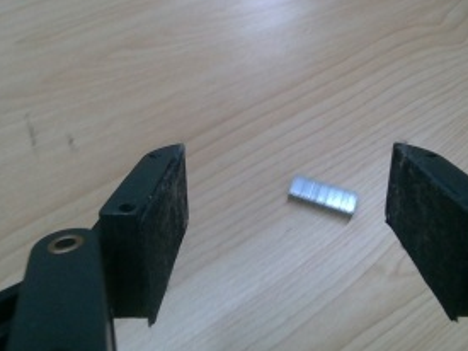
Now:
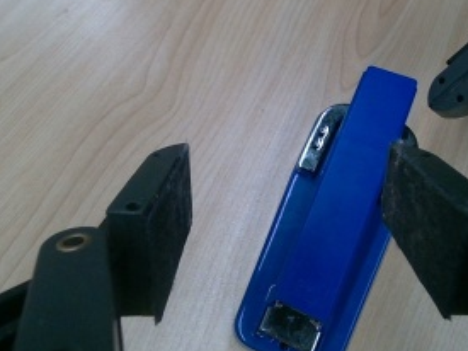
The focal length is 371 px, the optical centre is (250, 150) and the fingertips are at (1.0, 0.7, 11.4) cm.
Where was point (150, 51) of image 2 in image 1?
[450, 4]
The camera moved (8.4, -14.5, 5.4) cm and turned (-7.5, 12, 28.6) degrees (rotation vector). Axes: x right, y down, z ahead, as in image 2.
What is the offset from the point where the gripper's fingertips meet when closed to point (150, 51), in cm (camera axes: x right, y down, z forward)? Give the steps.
Same point in image 1: (450, 4)
Lens distortion: small
Without the rotation = (450, 4) rotated by (7.5, -12, -28.6) degrees = (269, -104)
Parallax in y = -104 - 51 = -155 px
Pixels from centre = -104 - 150 = -254 px
Depth = (focal length × move down - pixels from centre × move ahead) / parallax = (371 × (-14.5) - (-254) × 5.4) / (-155) = (-5379.5 - (-1371.6)) / (-155) = -4007.9 / (-155) = 25.9 cm
Right of the camera = (x - centre x) × depth / focal length = (150 - 250) × 25.9 / 371 = -7.0 cm
Down from the camera = (y - centre y) × depth / focal length = (51 - 150) × 25.9 / 371 = -6.9 cm
Offset = (right, down, depth) - fingertips = (-7.0, -6.9, 25.9) - (1.0, 0.7, 11.4) = (-8.0, -7.6, 14.5) cm
Would closing now pinch that exact spot? no
